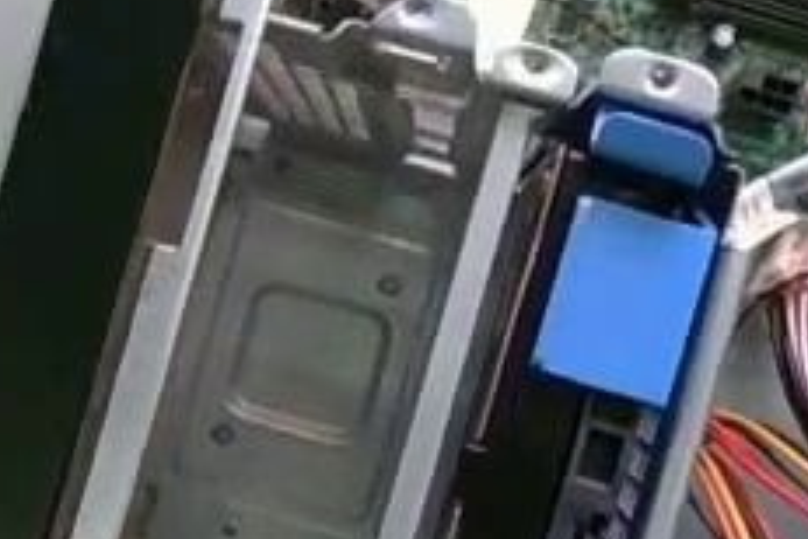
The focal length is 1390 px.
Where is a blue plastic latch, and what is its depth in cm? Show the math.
Position in the image: (631, 271)
Edges: (599, 389), (650, 214)
Span in pixels = √((650 − 599)² + (389 − 214)²) = 182 px
Physical span ≈ 2.6 cm
Distance = focal length × physical span / span in pixels = 1390 × 2.6 / 182 = 19.9 cm
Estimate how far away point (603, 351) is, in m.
0.198
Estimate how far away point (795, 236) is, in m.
0.339
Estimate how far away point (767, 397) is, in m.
0.342
